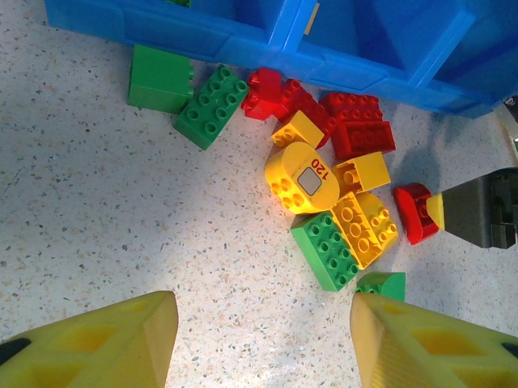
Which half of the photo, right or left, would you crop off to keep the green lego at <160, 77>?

right

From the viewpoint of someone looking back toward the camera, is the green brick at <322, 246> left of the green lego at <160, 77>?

yes

